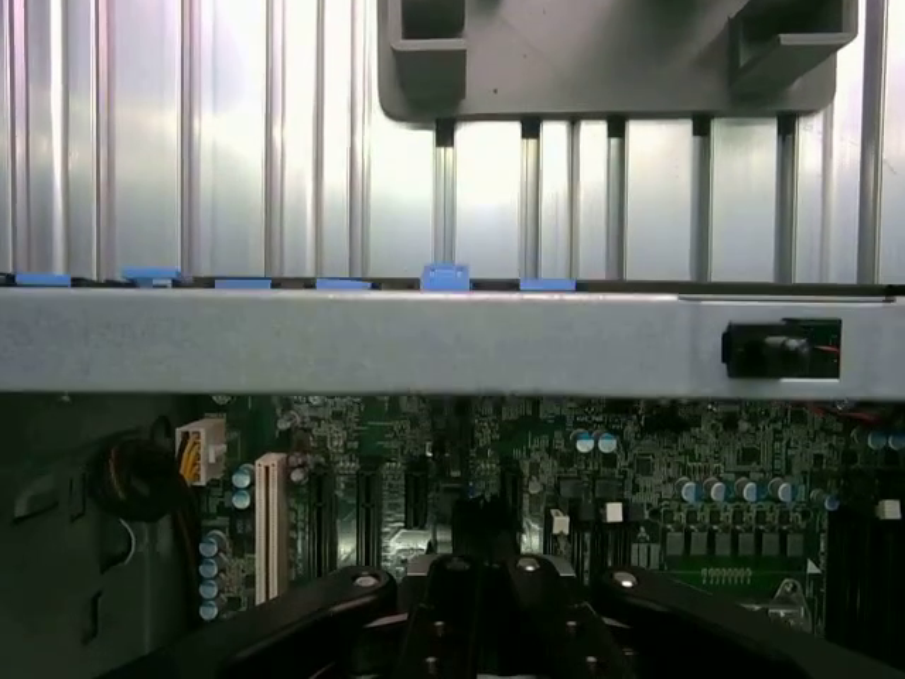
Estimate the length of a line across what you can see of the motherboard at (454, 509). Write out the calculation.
Actual size ≈ 27.3 cm
Endpoints: (199, 504), (825, 518)
Apparent size = sqrt((825 - 199)^2 + (518 - 504)^2) = 626 px
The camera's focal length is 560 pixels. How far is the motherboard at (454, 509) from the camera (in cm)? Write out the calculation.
Distance from the camera = focal length * actual size / apparent size = 560 * 27.3 / 626 = 24.4 cm
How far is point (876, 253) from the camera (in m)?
0.258
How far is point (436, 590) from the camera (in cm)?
9.9
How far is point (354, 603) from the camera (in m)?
0.094
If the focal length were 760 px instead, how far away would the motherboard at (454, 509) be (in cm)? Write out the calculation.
Distance from the camera = focal length * actual size / apparent size = 760 * 27.3 / 626 = 33.1 cm
